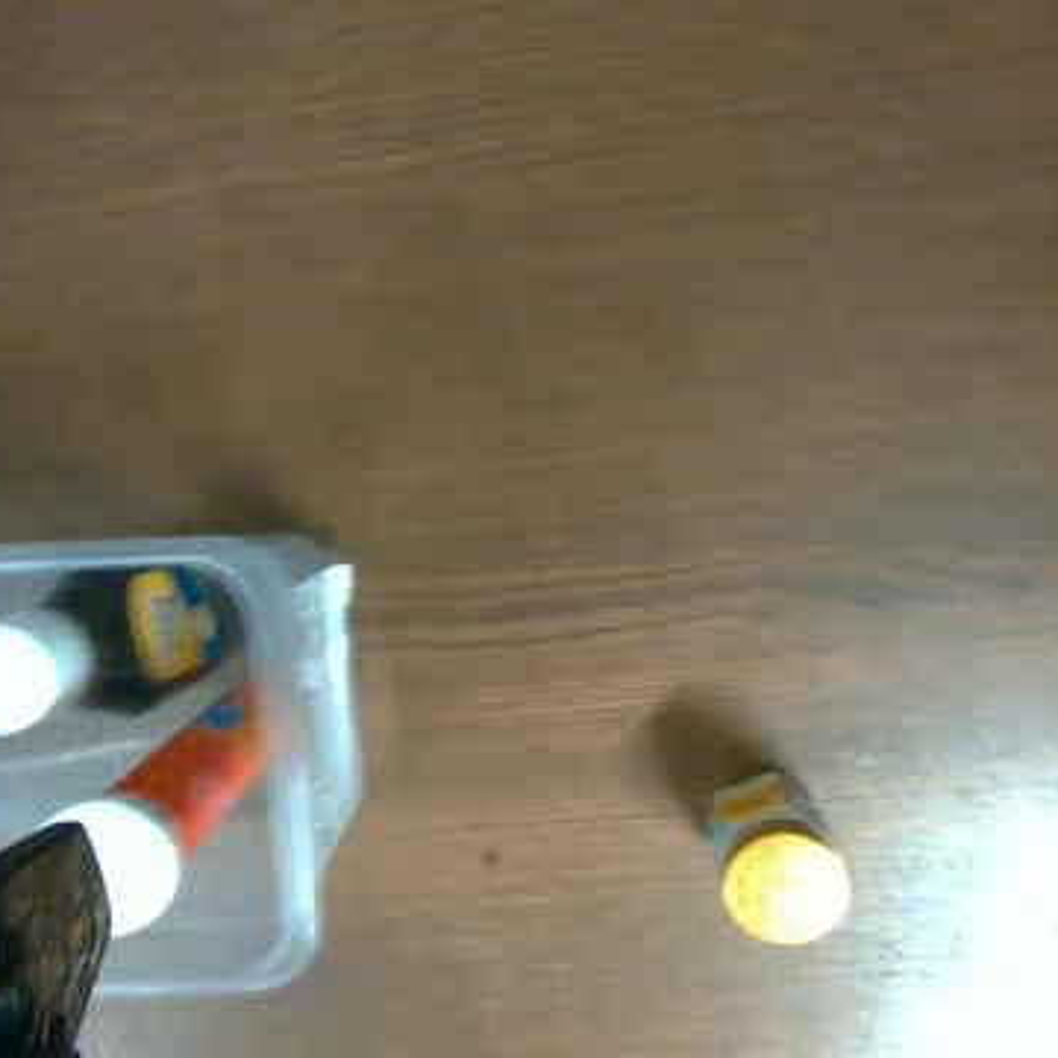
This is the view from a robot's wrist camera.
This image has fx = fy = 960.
How about the small yellow-capped bottle @ (786, 868), does it exceed 9.6 cm across?
No

So how long's the small yellow-capped bottle @ (786, 868) (centimetres)? A rough figure will do. Leave out the unit.
6

What is the depth value of the white cap @ (22, 662) (centimetres)? A rough figure will do. Leave out the unit.
25

What's the depth to the small yellow-capped bottle @ (786, 868) (centimetres)? A rough figure will do. Leave out the unit.
31

